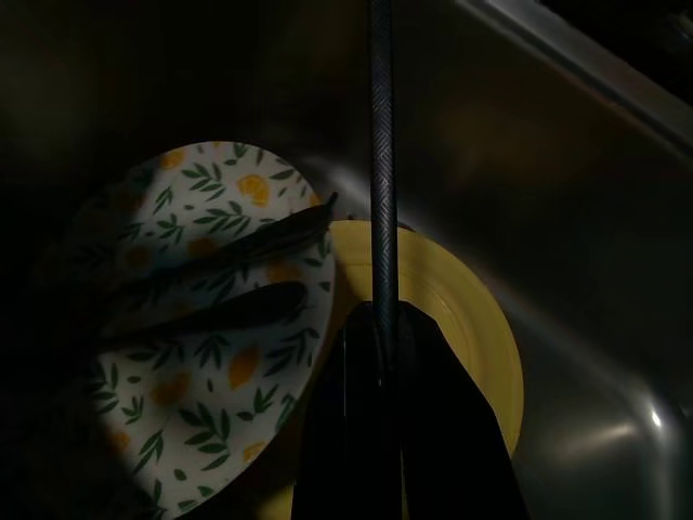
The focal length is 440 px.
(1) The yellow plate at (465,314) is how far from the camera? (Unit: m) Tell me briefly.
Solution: 0.304 meters or so.
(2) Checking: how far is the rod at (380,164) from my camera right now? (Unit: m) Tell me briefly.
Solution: Approximately 0.104 meters.
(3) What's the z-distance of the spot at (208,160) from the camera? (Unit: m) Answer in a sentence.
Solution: Its depth is about 0.250 meters.
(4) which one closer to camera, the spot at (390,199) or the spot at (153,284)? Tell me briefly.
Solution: Closer: the spot at (390,199)
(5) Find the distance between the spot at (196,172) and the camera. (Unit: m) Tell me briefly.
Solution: Looks like 0.250 meters.
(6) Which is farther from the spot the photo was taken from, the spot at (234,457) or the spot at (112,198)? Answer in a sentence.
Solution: That's the spot at (112,198).
